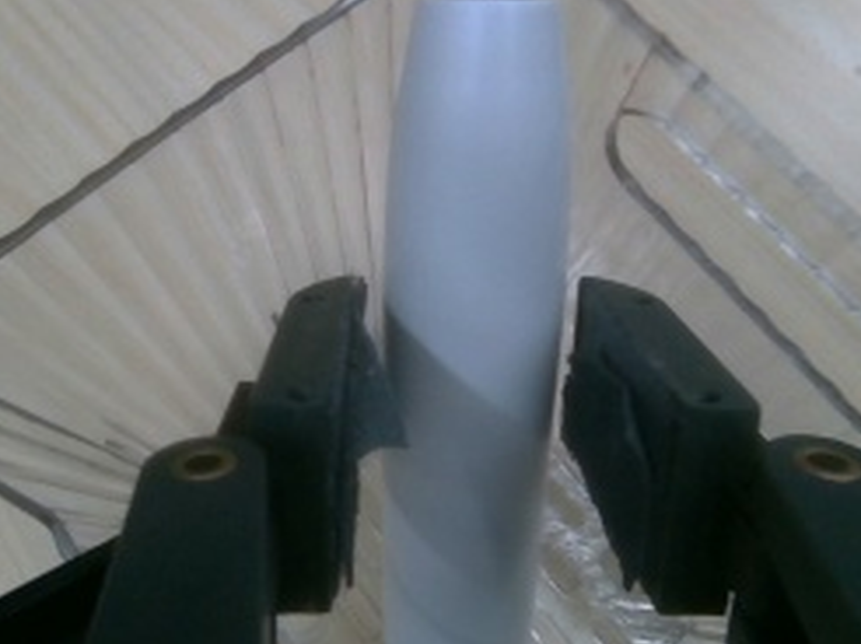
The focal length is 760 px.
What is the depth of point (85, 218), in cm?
19.9
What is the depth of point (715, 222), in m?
0.20
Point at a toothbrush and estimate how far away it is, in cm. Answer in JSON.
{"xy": [477, 162], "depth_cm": 8.0}
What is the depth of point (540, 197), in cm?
8.2
